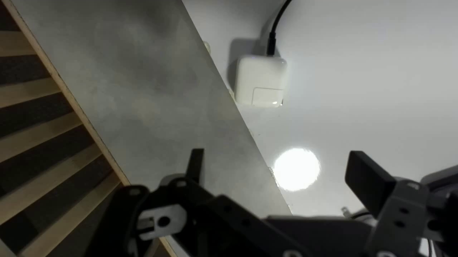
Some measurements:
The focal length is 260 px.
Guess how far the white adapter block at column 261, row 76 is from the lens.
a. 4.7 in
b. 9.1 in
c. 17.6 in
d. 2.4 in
b

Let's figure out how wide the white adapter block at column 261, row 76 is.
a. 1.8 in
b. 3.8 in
a

